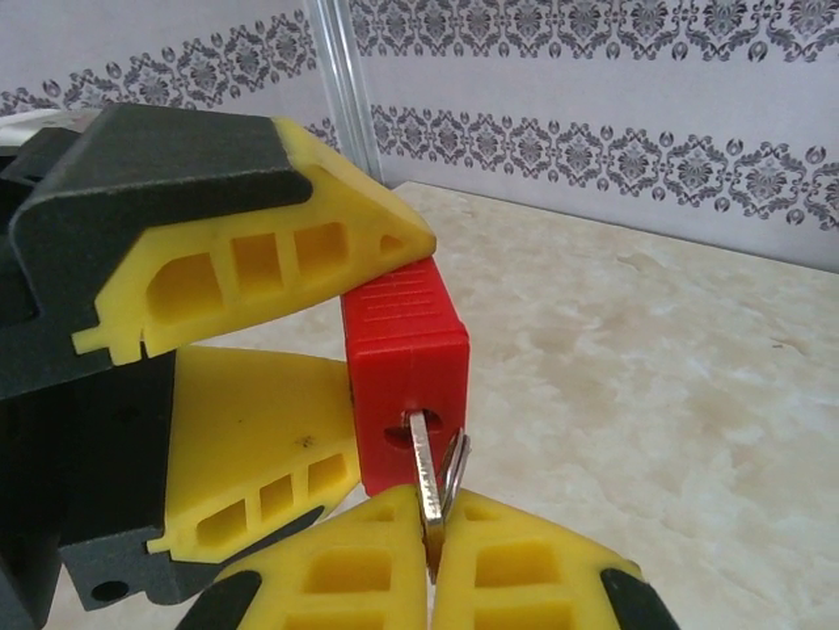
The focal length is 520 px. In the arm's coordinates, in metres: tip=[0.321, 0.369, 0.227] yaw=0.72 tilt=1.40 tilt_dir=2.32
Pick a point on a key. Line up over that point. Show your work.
Key: at (422, 466)
Where the gripper would land: (423, 515)
Gap right in the picture ~ 0.001 m
Gap up in the picture ~ 0.000 m
Picture right, in the arm's axes = (cos(yaw), sin(yaw)) = (cos(0.72), sin(0.72)) = (0.752, 0.659)
Picture up, in the arm's axes = (-sin(yaw), cos(yaw)) = (-0.659, 0.752)
Move = gap right * picture right + gap up * picture up = 0.001 * (0.752, 0.659) + 0.000 * (-0.659, 0.752) = (0.001, 0.001) m
New position = tip + move = (0.321, 0.369) + (0.001, 0.001) = (0.322, 0.370) m
Distance to move = sqrt(0.001**2 + 0.001**2) = 0.001 m
Already lined up (within 0.02 m)? 0.001 < 0.02, so yes
